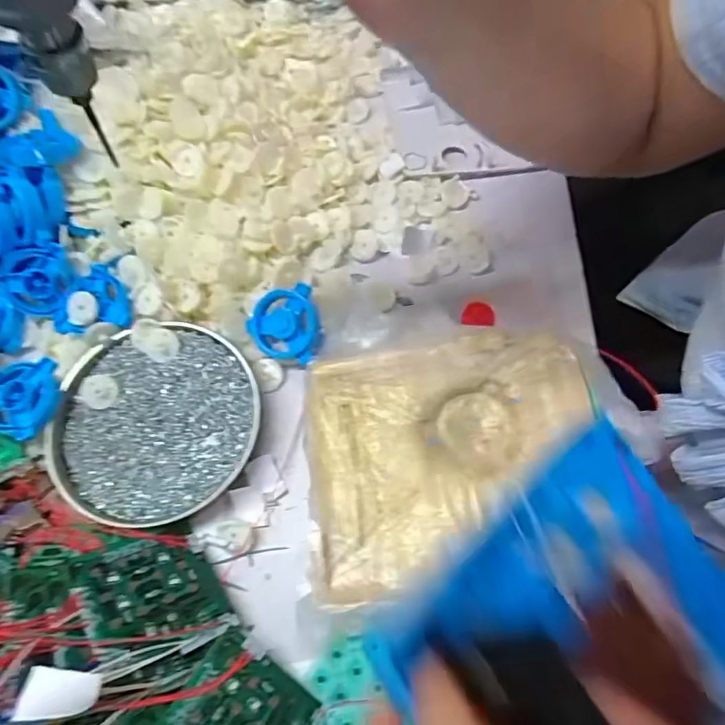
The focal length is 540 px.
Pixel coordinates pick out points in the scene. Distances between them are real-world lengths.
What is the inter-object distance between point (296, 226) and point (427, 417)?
18.0 centimetres

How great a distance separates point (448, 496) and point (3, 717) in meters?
0.24

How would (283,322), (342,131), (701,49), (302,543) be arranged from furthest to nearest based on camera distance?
1. (342,131)
2. (283,322)
3. (302,543)
4. (701,49)

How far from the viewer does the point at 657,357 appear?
0.40 metres

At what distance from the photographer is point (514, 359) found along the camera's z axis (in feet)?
1.14

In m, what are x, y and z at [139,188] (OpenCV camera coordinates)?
(-0.167, -0.130, 0.406)

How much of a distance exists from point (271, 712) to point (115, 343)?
25.4 cm

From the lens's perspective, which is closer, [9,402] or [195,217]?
[9,402]

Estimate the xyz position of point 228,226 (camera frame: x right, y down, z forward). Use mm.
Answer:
(-97, -99, 392)

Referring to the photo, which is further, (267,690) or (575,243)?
(575,243)

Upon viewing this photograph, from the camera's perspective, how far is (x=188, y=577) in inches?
12.50

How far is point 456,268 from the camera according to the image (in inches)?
16.04

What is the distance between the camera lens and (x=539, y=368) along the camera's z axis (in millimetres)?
347

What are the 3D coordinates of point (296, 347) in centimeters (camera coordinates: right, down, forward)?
(-4.6, -1.0, 37.1)

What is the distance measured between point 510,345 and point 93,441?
0.28 meters

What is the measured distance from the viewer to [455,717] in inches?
5.46

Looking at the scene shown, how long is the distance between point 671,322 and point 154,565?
15.66 inches

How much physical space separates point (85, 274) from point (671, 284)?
0.44 meters

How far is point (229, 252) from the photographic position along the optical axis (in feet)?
1.29

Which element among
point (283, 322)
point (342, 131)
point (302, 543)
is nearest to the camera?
point (302, 543)

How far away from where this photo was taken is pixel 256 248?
0.40 m

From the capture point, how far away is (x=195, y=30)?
497mm

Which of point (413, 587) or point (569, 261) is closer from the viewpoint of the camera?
point (413, 587)
